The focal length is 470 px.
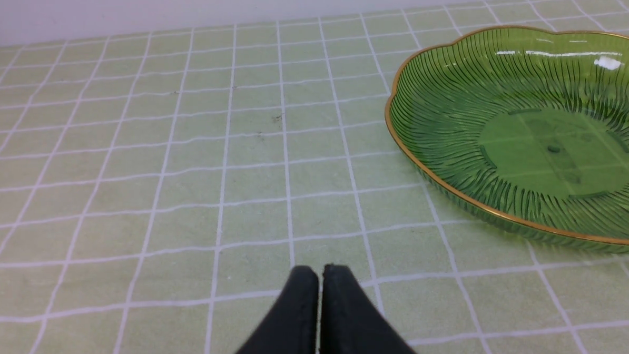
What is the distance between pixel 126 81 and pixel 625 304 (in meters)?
0.455

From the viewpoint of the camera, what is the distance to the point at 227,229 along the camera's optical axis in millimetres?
320

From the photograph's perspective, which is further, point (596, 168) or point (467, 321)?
point (596, 168)

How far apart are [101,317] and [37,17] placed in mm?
429

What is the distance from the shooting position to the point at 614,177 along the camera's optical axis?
1.118 feet

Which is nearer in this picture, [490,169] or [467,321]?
[467,321]

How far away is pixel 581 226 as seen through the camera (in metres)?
0.307

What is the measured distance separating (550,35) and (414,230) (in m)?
0.239

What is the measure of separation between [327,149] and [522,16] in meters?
0.329

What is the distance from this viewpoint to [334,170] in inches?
14.24

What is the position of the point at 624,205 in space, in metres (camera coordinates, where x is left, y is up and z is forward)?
(-0.206, -0.019, 0.320)

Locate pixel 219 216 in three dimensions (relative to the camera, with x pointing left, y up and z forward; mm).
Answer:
(66, -27, 330)

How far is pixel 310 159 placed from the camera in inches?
14.69

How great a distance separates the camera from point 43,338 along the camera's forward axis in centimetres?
26.3

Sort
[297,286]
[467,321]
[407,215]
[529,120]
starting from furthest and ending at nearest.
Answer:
[529,120]
[407,215]
[467,321]
[297,286]

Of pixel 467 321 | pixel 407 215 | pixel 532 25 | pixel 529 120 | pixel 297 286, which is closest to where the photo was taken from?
pixel 297 286

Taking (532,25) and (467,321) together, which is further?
(532,25)

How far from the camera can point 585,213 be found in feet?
1.037

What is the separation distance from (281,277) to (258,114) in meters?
0.184

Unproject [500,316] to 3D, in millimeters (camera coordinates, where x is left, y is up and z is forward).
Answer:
(-102, -76, 262)

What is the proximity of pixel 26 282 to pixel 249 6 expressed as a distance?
39.8 cm

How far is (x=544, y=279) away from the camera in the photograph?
0.279 meters

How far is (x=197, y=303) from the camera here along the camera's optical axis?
277 mm
